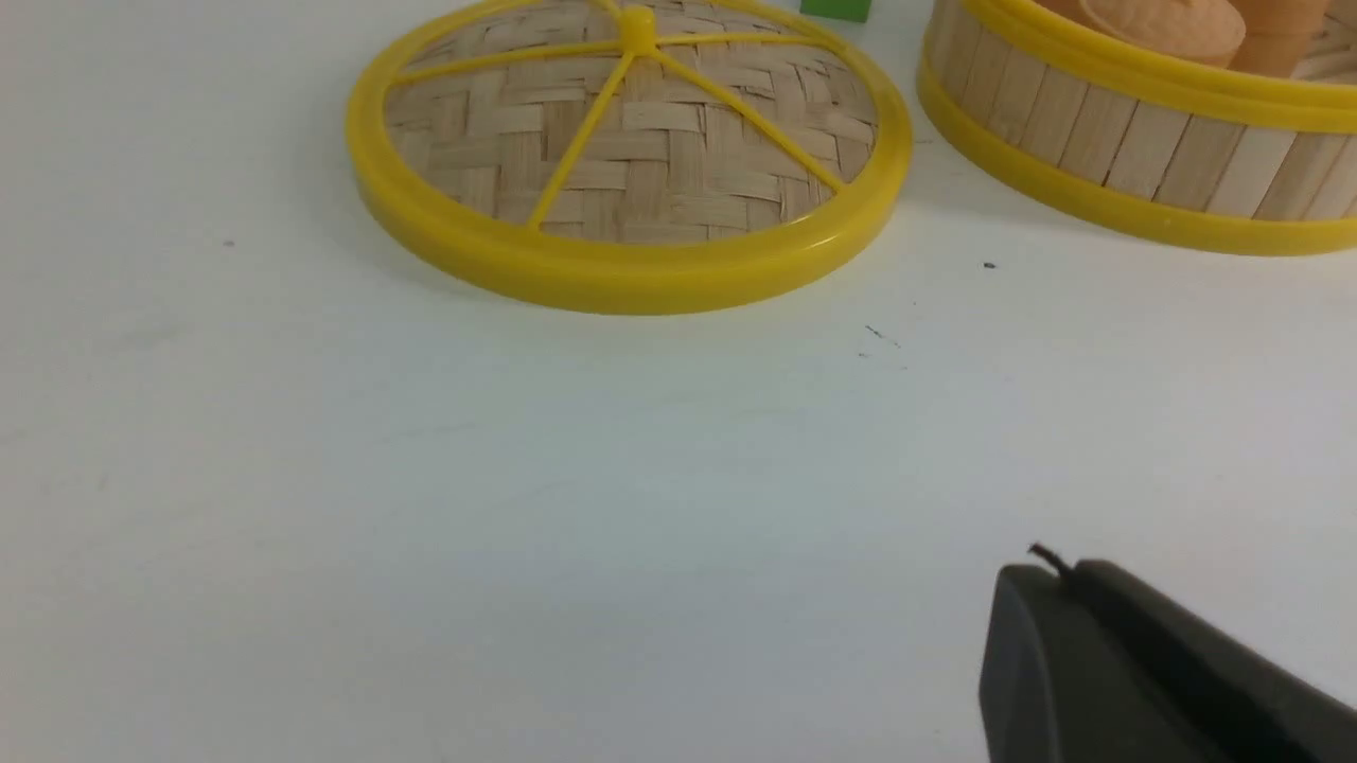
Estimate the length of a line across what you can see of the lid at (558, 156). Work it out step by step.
Physical size: about 20.2 cm
Edge pixels: (354, 156), (906, 156)
Size in pixels = 906 - 354 = 552 px
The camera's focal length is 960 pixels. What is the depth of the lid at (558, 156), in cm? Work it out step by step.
Depth = focal length * physical size / size in pixels = 960 * 20.2 / 552 = 35.1 cm
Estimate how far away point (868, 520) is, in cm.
25.7
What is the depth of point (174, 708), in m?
0.21
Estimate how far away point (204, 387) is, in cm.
27.7
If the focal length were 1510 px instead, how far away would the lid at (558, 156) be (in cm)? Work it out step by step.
Depth = focal length * physical size / size in pixels = 1510 * 20.2 / 552 = 55.3 cm
